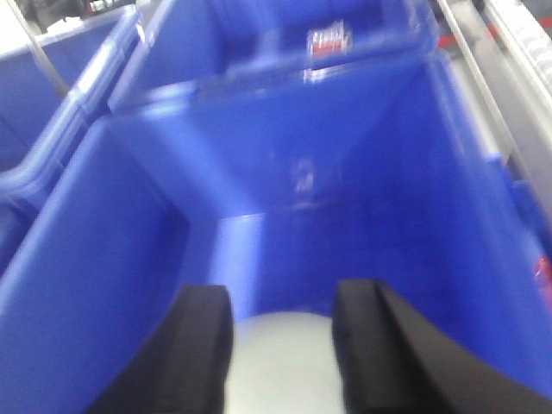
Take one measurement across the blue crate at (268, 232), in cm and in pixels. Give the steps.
True size: about 35.7 cm
Edges: (23, 241), (523, 224)
Apparent size = sqrt((523 - 23)^2 + (241 - 224)^2) = 500 px
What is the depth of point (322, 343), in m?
0.375
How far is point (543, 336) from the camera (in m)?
0.209
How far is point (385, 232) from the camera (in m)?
0.484
